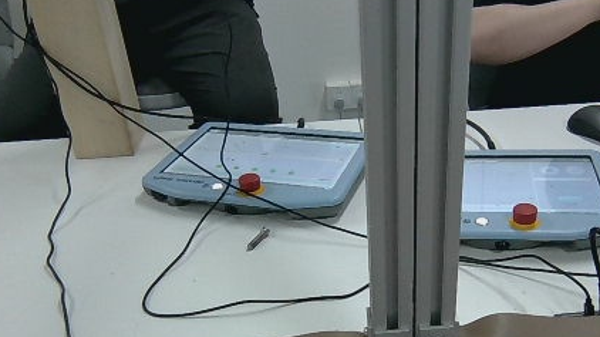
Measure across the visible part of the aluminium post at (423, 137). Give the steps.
Actual size ≈ 6.1 cm
Opposite edges: (366, 137), (464, 137)
Size in pixels = 464 − 366 = 98 px
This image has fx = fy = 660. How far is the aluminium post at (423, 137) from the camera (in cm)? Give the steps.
Depth = focal length × actual size ÷ size in pixels = 660 × 6.1 ÷ 98 = 41.1 cm
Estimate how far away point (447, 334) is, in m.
0.492
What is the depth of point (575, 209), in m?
0.819
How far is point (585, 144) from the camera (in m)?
1.049
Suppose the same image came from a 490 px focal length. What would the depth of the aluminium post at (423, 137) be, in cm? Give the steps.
Depth = focal length × actual size ÷ size in pixels = 490 × 6.1 ÷ 98 = 30.5 cm
